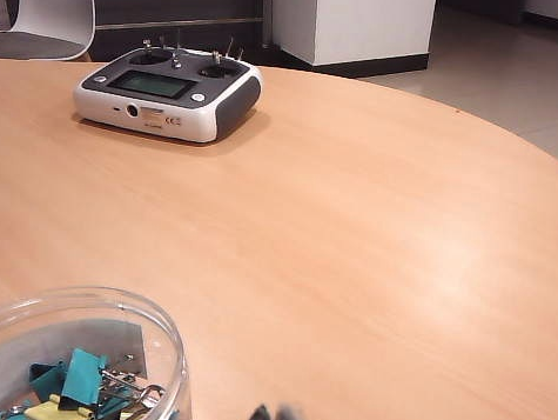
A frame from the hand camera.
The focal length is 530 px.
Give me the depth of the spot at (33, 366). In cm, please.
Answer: About 26.5 cm
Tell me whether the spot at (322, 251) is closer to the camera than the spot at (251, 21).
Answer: Yes
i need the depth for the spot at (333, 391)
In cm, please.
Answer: About 28.2 cm
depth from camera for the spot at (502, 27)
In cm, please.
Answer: About 502.5 cm
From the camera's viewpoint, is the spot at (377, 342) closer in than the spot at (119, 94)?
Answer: Yes
